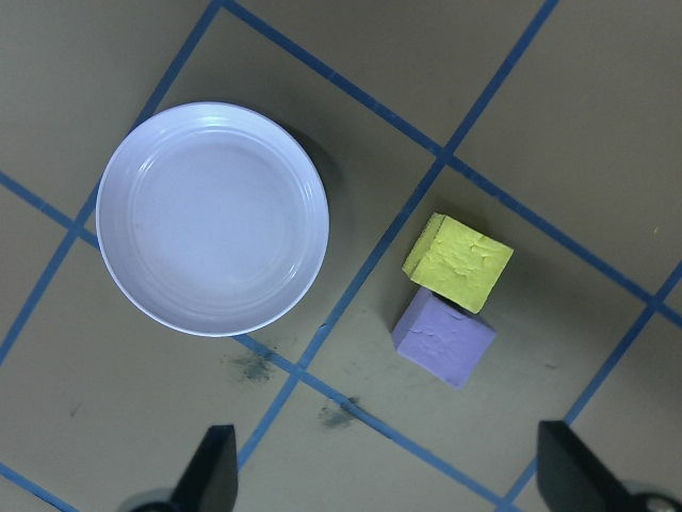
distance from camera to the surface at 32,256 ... 44.9 cm
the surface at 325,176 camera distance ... 44.2 cm
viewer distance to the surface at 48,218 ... 44.6 cm
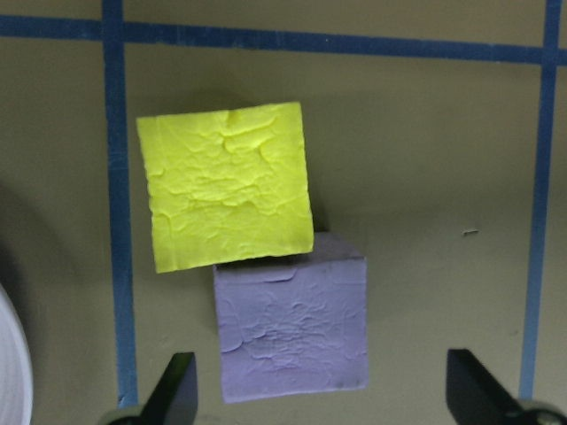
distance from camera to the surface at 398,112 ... 22.3 cm
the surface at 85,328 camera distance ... 21.0 cm
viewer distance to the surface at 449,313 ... 24.3 cm
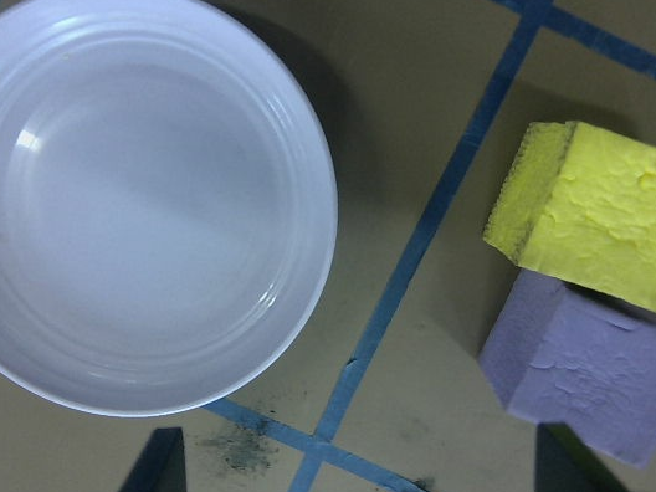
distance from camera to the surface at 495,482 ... 30.4 cm
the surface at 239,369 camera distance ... 27.5 cm
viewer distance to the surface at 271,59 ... 24.3 cm
